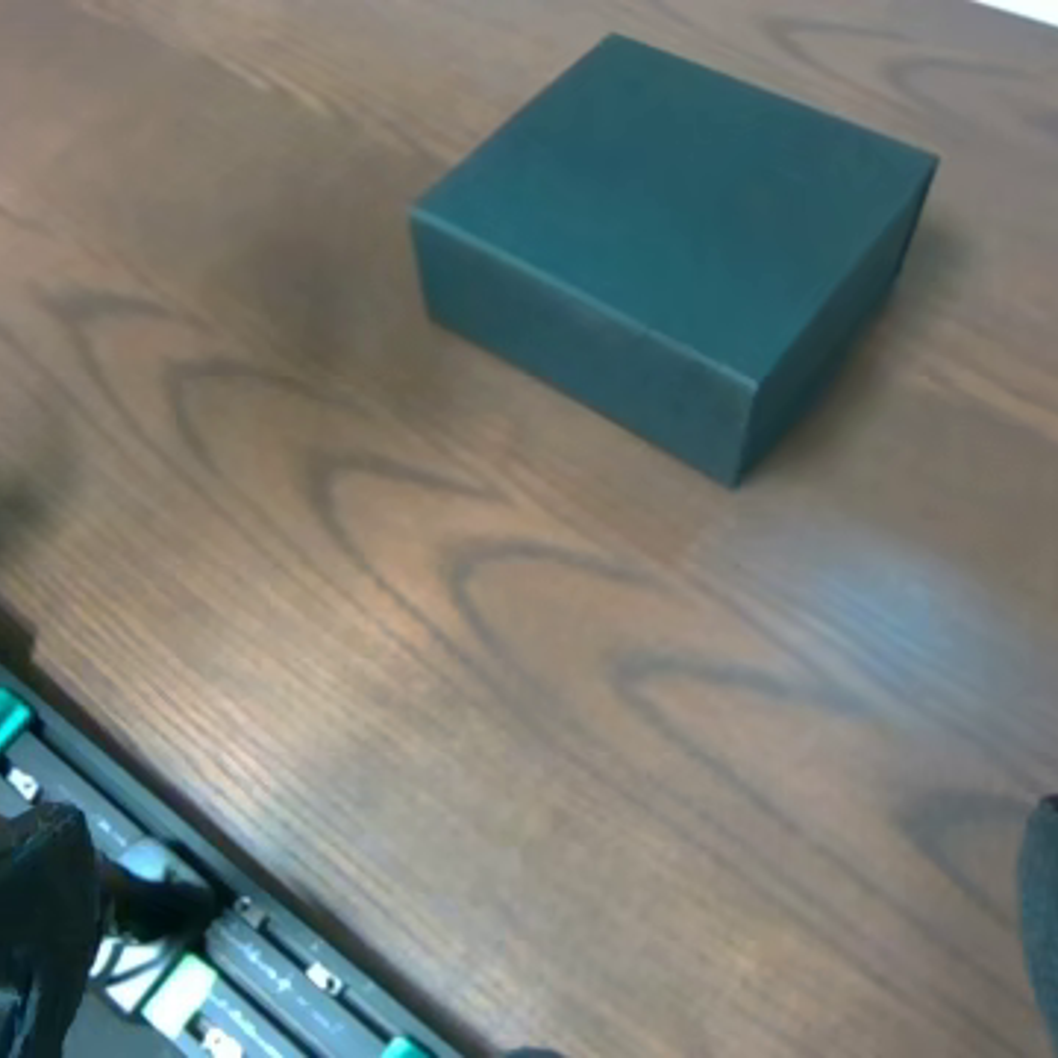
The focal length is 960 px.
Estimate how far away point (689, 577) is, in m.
0.45
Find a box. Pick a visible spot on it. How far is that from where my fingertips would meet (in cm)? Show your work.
Where the fingertips would meet: pixel (541, 874), depth ≈ 9.5 cm
Box: pixel (665, 230), depth ≈ 45.4 cm
Ahead = object depth - fingertip depth = 45.4 - 9.5 = 35.9 cm
Right of the fingertips ≈ 5.8 cm
Down from the fingertips ≈ -17.5 cm
Total distance = sqrt(ahead^2 + right^2 + down^2) = sqrt(35.9^2 + 5.8^2 + (-17.5)^2) = 40.4 cm
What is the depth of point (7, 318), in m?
0.57
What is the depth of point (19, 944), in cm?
8.1
